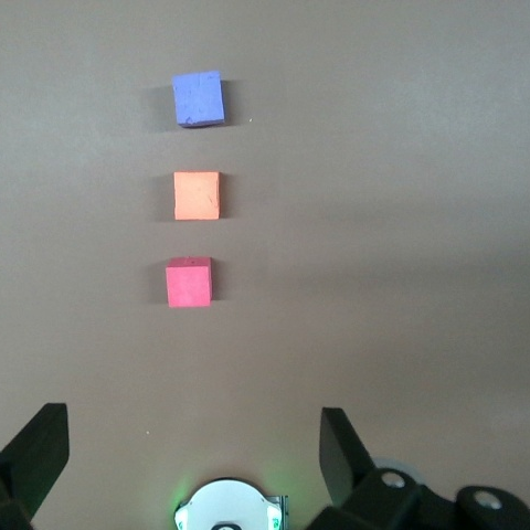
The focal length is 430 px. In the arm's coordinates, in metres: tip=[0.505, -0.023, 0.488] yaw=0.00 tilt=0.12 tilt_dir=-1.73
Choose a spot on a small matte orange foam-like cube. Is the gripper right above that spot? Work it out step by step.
Small matte orange foam-like cube: at (194, 187)
Where the gripper would land: (221, 245)
Gap right in the picture ≈ -0.031 m
Gap up in the picture ≈ 0.088 m
Picture right, in the arm's axes = (cos(yaw), sin(yaw)) = (cos(0.00), sin(0.00)) = (1.000, 0.000)
Picture up, in the arm's axes = (-sin(yaw), cos(yaw)) = (0.000, 1.000)
Move = gap right × picture right + gap up × picture up = -0.031 × (1.000, 0.000) + 0.088 × (0.000, 1.000) = (-0.031, 0.088) m
Goal = tip + move = (0.505, -0.023) + (-0.031, 0.088) = (0.474, 0.065) m
Length of the move = √((-0.031)² + 0.088²) = 0.093 m
Lined up (within 0.02 m)? 0.093 ≥ 0.02, so no
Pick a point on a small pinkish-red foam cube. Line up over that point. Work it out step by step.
Small pinkish-red foam cube: at (188, 273)
Where the gripper would land: (221, 245)
Gap right in the picture ≈ -0.045 m
Gap up in the picture ≈ -0.031 m
Picture right, in the arm's axes = (cos(yaw), sin(yaw)) = (cos(0.00), sin(0.00)) = (1.000, 0.000)
Picture up, in the arm's axes = (-sin(yaw), cos(yaw)) = (0.000, 1.000)
Move = gap right × picture right + gap up × picture up = -0.045 × (1.000, 0.000) + (-0.031) × (0.000, 1.000) = (-0.045, -0.031) m
Goal = tip + move = (0.505, -0.023) + (-0.045, -0.031) = (0.460, -0.054) m
Length of the move = √((-0.045)² + (-0.031)²) = 0.055 m
Lined up to begin with (within 0.02 m)? 0.055 ≥ 0.02, so no
